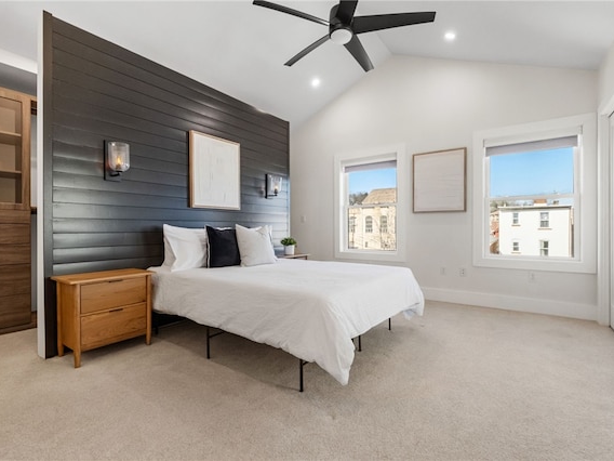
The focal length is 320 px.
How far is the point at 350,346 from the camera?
187 cm

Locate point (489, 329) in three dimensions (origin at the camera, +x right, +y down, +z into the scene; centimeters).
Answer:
(183, 100, 321)

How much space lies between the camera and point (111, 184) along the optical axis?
3.00m

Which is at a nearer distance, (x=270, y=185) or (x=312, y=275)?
(x=312, y=275)

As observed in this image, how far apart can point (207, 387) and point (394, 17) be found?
10.0 feet

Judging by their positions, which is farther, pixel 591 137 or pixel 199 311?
pixel 591 137

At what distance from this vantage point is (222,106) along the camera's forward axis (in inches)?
163

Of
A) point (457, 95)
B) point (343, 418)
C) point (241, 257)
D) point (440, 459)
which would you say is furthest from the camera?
point (457, 95)

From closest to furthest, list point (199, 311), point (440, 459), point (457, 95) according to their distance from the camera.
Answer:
point (440, 459) → point (199, 311) → point (457, 95)

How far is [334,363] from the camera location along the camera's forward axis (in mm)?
1804

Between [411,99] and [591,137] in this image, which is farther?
[411,99]

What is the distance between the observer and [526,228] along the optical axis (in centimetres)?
402

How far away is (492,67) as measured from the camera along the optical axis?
407 centimetres

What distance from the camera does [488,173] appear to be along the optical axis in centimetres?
424

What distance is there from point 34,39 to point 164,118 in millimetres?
1198

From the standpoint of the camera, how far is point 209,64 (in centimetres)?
373

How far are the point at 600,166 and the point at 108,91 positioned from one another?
16.3ft

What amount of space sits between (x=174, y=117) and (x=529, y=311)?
472 cm

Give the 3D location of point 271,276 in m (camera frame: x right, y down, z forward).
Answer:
(-0.29, 0.38, 2.65)

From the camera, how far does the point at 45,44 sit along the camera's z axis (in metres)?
2.56

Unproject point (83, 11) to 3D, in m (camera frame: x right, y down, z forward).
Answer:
(-1.91, -1.87, 2.74)

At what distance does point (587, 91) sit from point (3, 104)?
6.01m

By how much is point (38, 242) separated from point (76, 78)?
1425 mm
